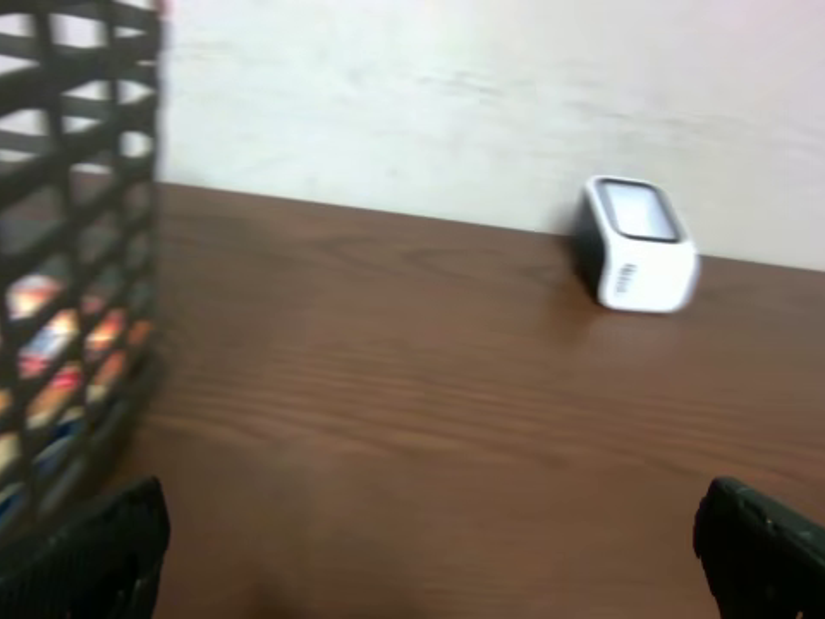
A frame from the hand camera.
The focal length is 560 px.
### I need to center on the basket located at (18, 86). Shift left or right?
left

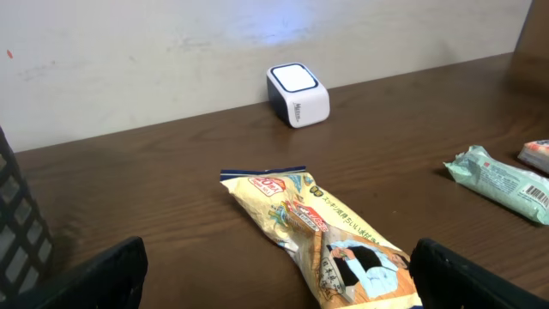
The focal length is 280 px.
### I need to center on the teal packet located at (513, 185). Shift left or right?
right

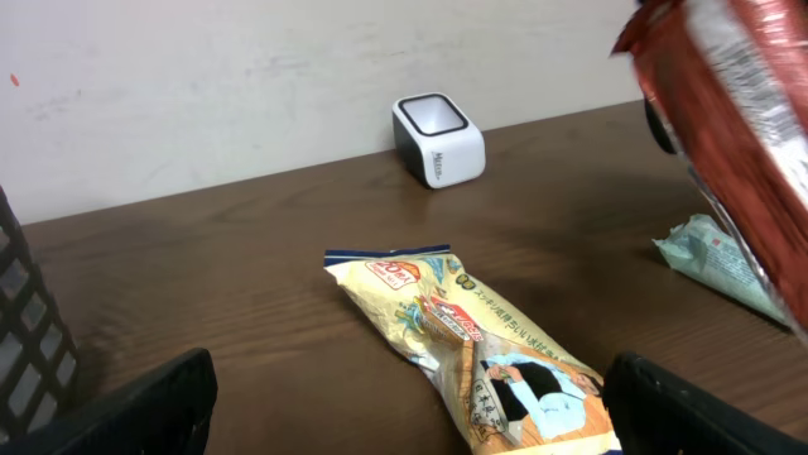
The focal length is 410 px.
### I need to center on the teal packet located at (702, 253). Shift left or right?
right

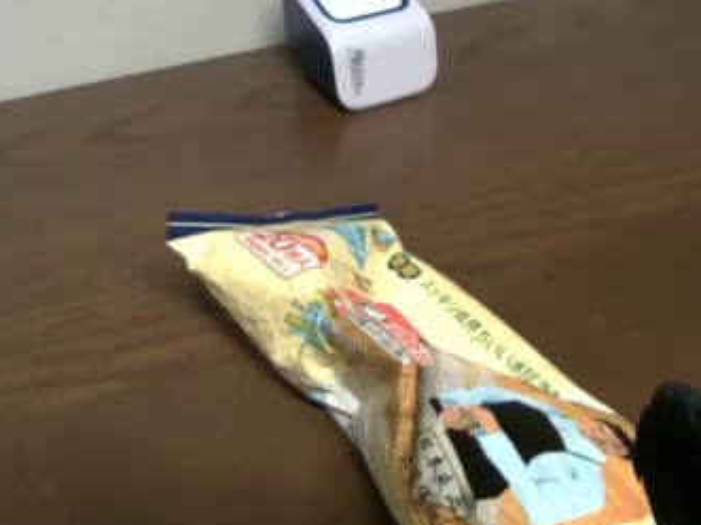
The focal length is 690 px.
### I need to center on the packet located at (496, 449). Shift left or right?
right

